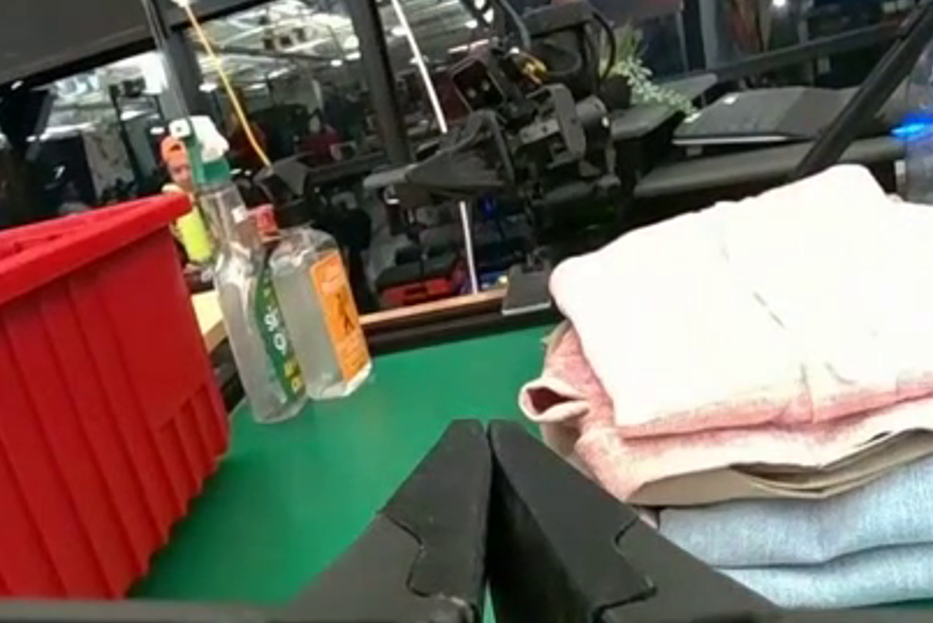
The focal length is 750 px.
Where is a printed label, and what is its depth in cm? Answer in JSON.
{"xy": [332, 283], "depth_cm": 69.5}
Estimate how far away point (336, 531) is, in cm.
48.2
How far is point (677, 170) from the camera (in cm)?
102.2
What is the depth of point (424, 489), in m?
0.08
